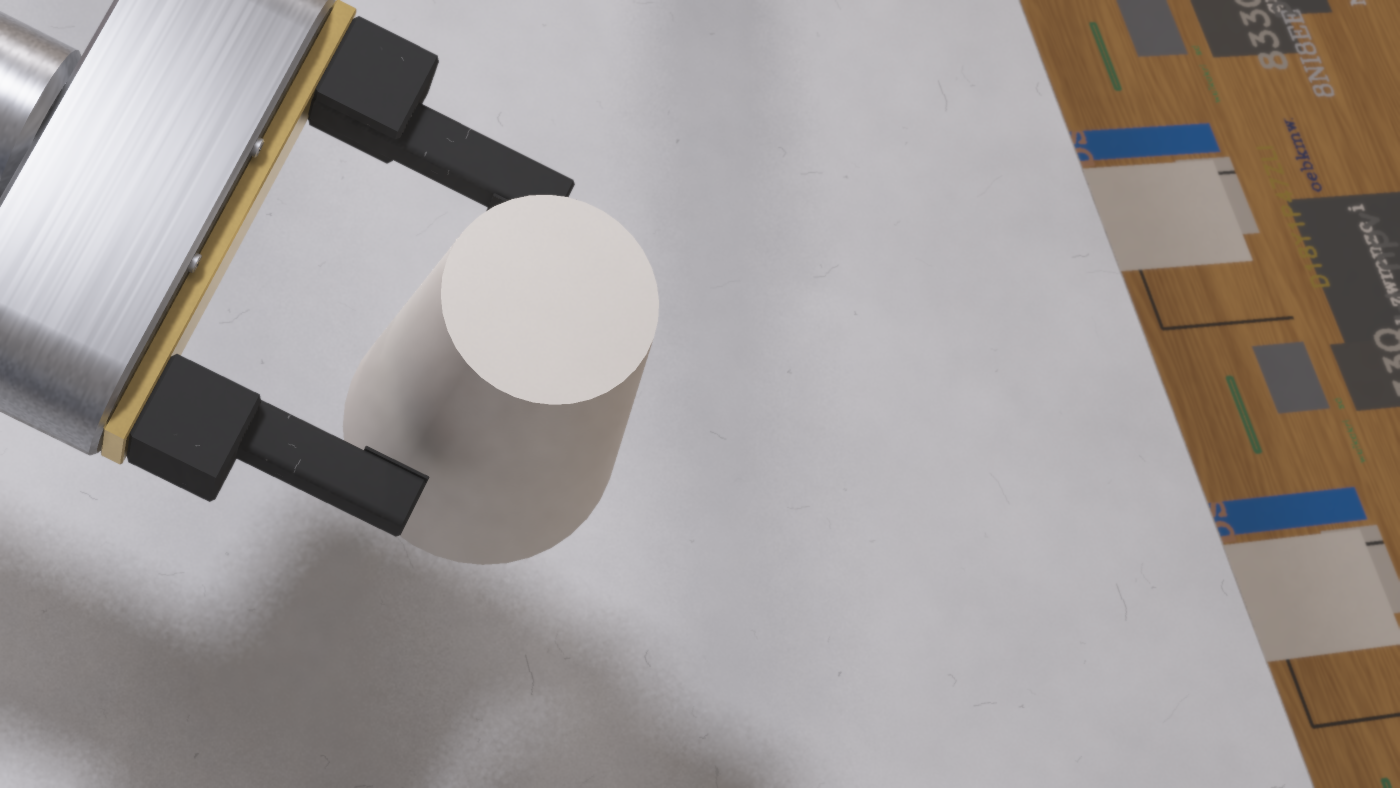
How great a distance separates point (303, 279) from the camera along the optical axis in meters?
1.053

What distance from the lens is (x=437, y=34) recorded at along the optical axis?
1.122 meters

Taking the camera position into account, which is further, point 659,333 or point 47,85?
point 659,333

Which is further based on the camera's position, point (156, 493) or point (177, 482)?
point (156, 493)

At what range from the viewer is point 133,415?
746mm

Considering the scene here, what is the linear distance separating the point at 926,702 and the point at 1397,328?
1095mm

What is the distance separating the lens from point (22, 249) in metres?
0.744

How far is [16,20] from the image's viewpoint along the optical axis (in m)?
0.768

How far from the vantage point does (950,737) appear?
102.8 cm

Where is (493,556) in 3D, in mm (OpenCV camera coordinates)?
(-54, 43, 818)

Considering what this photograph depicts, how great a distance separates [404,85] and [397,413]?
0.083 meters

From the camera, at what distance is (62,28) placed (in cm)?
107.9

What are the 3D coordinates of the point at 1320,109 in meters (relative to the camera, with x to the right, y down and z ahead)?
(0.423, -0.194, 2.132)

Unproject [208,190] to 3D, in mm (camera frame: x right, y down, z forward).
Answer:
(-119, -49, 758)

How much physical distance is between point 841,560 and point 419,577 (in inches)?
5.73

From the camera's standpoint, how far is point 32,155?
0.751 m

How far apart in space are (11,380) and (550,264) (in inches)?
5.17

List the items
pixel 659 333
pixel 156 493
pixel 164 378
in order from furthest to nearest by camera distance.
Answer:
pixel 659 333 → pixel 156 493 → pixel 164 378

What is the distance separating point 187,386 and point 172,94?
0.238ft

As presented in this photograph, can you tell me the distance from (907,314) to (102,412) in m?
0.431

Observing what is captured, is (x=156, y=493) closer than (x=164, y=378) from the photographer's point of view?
No

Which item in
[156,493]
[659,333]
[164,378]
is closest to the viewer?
[164,378]

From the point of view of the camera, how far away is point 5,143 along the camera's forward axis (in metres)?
0.751
